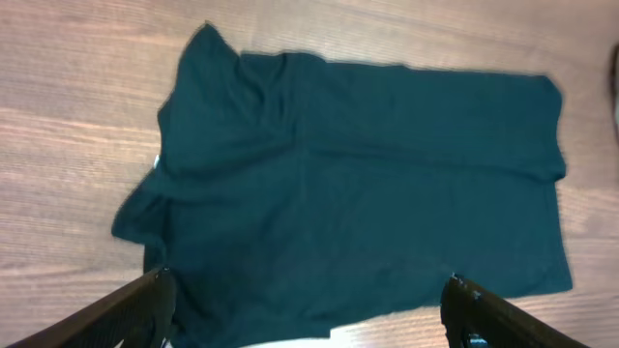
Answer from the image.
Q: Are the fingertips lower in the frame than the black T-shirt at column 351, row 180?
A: yes
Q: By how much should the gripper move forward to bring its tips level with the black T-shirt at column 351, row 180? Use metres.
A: 0.300
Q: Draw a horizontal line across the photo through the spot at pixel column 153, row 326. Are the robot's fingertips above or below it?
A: above
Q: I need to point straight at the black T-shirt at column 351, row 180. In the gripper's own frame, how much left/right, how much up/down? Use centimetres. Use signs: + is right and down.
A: (+5.3, +11.8)
